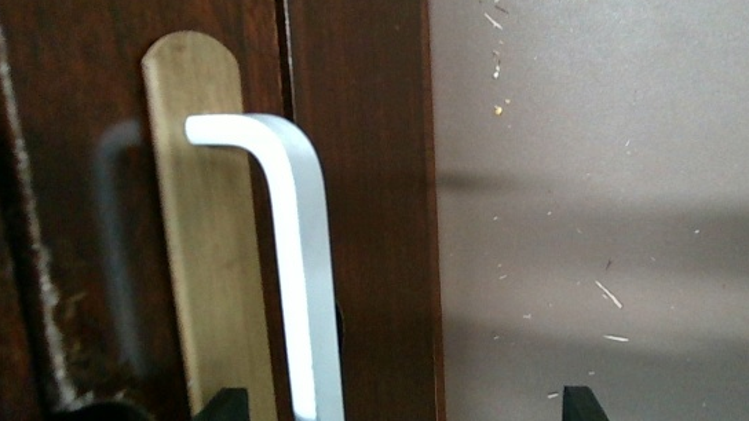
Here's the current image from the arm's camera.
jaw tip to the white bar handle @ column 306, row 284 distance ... 63 millimetres.
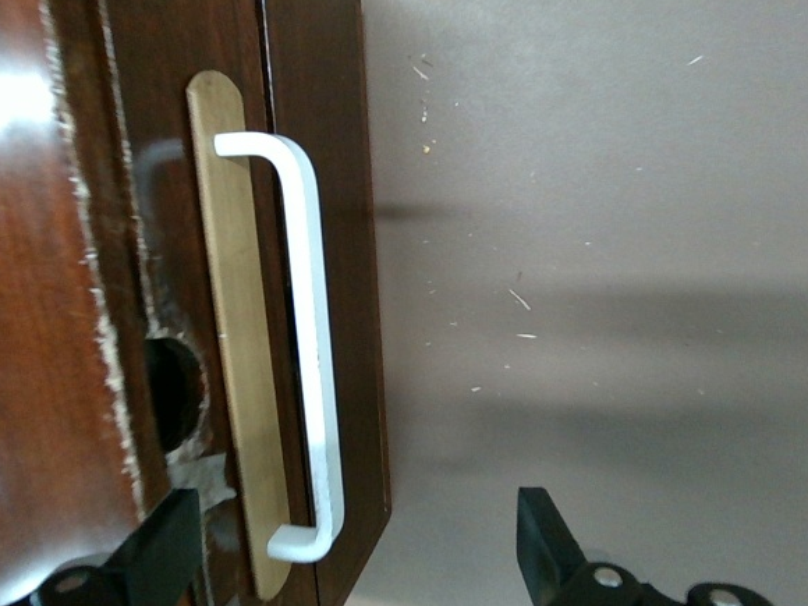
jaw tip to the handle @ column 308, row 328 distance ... 61 millimetres.
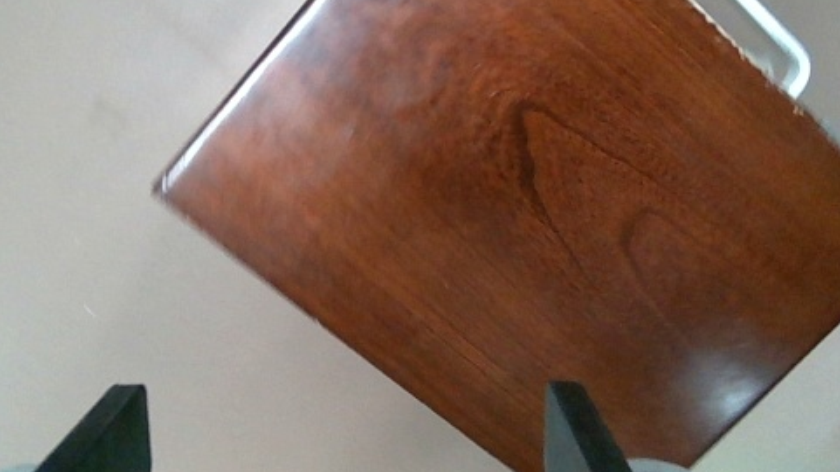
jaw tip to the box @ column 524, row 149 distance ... 214 millimetres.
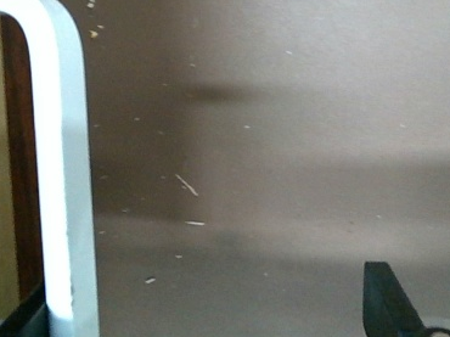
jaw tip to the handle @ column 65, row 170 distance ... 77 millimetres.
